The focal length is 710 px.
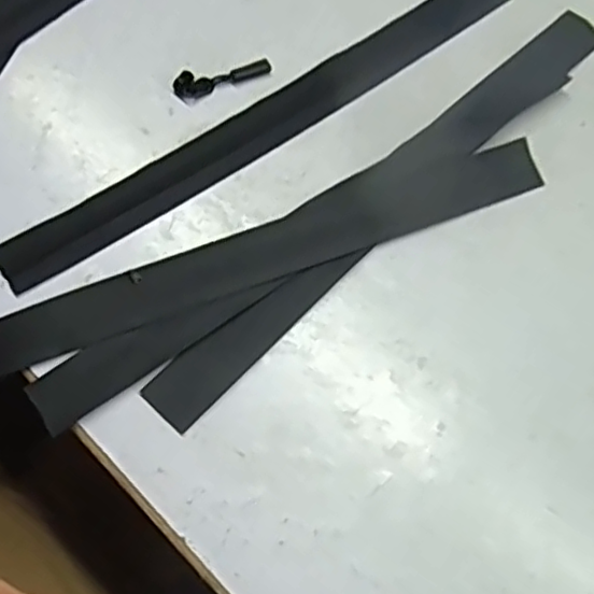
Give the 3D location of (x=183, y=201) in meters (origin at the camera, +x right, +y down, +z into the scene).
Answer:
(-0.063, -0.053, 0.391)

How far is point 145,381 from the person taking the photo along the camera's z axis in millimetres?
354

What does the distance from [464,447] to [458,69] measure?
0.739 feet

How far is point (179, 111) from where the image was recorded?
0.409m

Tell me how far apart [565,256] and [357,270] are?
117 mm

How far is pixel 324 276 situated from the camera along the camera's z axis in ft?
1.270

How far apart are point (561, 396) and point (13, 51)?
363 millimetres

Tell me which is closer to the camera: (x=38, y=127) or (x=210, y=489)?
(x=210, y=489)

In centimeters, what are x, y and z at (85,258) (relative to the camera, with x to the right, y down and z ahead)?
(-11.4, -2.1, 37.2)

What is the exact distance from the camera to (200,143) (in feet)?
1.325

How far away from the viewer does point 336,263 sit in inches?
15.36

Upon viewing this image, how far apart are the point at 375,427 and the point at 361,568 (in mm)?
68

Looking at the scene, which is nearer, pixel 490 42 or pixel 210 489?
pixel 210 489

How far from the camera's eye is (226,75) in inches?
16.44

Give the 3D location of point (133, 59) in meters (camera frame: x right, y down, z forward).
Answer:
(-0.097, -0.140, 0.414)

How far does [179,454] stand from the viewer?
0.348 metres

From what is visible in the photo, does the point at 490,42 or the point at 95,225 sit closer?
the point at 95,225

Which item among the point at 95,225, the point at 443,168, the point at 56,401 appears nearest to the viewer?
the point at 56,401

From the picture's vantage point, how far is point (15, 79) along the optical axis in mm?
402

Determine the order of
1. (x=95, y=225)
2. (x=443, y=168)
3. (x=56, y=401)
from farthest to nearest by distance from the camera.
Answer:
(x=443, y=168) > (x=95, y=225) > (x=56, y=401)

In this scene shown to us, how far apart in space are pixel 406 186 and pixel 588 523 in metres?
0.199

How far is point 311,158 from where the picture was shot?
411 millimetres

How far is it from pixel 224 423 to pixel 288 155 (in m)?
0.158
